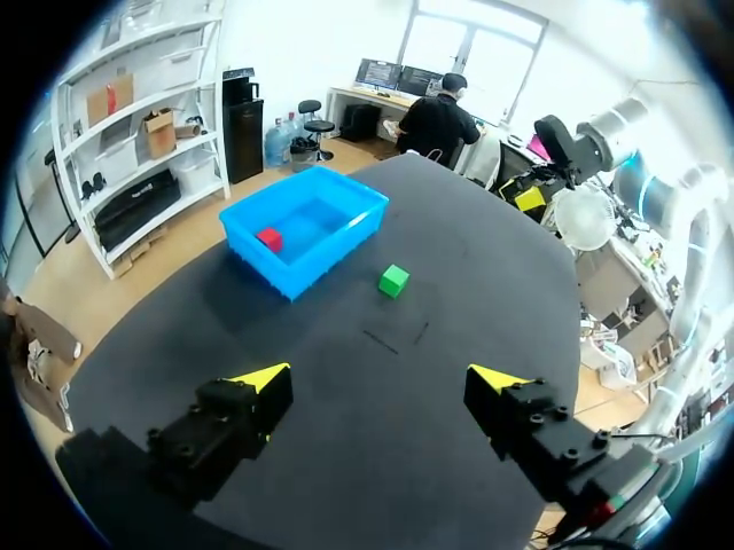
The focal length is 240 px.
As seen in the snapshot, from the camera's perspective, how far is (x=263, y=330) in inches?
10.76

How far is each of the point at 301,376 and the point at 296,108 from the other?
2526mm

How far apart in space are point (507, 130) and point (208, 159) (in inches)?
117.35

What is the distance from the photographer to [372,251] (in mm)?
404

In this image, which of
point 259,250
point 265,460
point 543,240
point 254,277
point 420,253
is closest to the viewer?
point 265,460

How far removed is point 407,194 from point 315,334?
419 millimetres

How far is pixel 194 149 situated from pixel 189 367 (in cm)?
191.1

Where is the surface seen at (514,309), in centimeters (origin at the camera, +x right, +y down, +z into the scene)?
(25.0, 5.4, 39.2)

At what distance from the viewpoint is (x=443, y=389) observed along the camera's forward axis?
274mm

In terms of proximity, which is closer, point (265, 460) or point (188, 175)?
point (265, 460)

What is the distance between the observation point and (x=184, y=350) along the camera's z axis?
224mm

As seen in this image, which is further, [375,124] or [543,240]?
[375,124]

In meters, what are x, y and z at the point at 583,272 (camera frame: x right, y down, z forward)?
(1.676, -0.068, 1.445)

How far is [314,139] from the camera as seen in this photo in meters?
1.998

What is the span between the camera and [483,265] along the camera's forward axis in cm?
45.0

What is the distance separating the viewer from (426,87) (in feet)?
6.763

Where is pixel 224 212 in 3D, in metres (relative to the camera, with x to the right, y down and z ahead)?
(-0.224, -0.099, 0.290)

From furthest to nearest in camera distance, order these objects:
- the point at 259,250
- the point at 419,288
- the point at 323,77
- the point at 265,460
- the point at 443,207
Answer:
1. the point at 323,77
2. the point at 443,207
3. the point at 419,288
4. the point at 259,250
5. the point at 265,460

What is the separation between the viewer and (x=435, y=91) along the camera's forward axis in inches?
80.54

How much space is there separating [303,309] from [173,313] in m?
0.198

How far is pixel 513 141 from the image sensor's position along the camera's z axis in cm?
187.6

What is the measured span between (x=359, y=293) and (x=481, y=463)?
0.287 meters

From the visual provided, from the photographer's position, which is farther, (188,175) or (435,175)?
(188,175)
